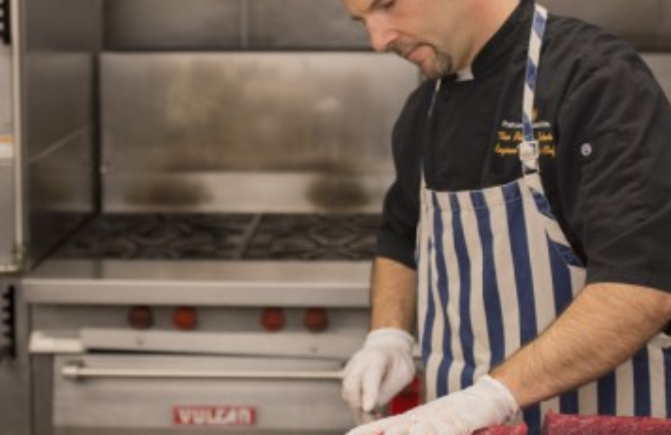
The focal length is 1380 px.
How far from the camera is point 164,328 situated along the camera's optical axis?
320cm

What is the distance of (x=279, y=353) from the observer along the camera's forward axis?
3.17 metres

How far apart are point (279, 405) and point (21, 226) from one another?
0.72 m

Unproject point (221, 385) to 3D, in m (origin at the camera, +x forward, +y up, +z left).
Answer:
(3.19, -0.38, 0.26)

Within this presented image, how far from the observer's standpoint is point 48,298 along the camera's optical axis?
314 cm

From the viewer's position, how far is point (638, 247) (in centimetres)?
194

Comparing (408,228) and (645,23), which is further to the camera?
(645,23)

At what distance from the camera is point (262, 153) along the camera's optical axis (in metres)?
3.97

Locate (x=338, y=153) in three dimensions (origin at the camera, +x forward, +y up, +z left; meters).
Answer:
(3.96, 0.18, -0.01)

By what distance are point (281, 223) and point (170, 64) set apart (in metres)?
0.56

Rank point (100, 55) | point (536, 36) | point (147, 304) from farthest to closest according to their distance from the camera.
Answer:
point (100, 55) > point (147, 304) > point (536, 36)

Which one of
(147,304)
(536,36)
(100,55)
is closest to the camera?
(536,36)

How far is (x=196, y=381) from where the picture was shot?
3.19 meters

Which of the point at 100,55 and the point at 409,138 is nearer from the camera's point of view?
the point at 409,138

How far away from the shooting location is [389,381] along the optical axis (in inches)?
89.8

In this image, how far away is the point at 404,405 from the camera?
10.2 feet

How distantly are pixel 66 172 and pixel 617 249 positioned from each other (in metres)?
2.01

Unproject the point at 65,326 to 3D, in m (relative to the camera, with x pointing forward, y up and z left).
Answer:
(3.20, -0.25, 0.62)

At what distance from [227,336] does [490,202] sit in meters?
1.10

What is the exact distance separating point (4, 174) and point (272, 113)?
3.27ft

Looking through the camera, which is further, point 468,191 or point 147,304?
point 147,304

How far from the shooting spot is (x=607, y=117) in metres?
2.04

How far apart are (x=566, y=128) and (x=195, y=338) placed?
1.34 metres
